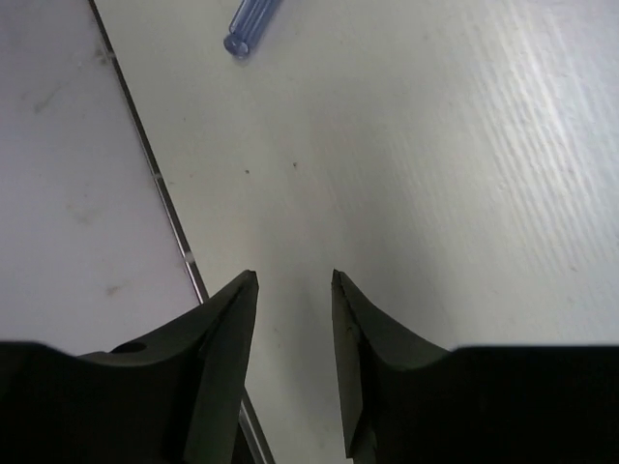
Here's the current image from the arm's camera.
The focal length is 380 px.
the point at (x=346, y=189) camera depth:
227 millimeters.
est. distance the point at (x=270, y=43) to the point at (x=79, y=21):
159 millimeters.
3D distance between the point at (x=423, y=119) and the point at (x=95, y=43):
242 millimeters.
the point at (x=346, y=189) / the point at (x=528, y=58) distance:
113 millimeters.
